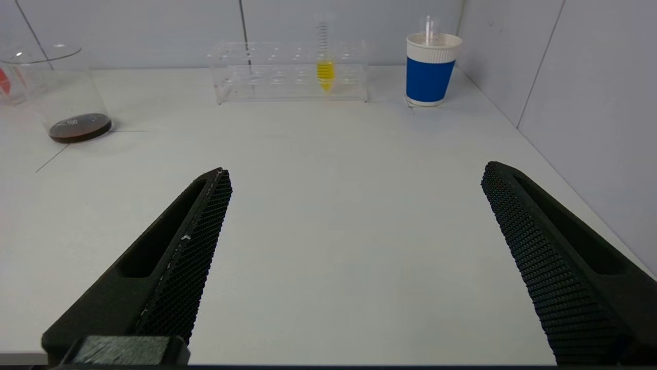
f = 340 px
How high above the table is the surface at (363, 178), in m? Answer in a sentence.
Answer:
It's 0.000 m up.
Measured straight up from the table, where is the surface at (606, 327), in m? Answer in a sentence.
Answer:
It's 0.151 m up.
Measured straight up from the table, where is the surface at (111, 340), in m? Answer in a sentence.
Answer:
It's 0.155 m up.
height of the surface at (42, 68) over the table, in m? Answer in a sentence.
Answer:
Its height is 0.095 m.
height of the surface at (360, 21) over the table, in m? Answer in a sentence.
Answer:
It's 0.077 m up.
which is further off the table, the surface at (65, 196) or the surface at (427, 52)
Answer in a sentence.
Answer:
The surface at (427, 52) is higher.
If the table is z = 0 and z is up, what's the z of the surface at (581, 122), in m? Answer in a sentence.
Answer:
It's 0.061 m up.
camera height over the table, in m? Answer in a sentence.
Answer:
It's 0.215 m up.
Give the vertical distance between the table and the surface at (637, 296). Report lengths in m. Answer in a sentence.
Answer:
Its height is 0.154 m.
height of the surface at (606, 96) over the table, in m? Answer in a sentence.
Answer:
It's 0.094 m up.
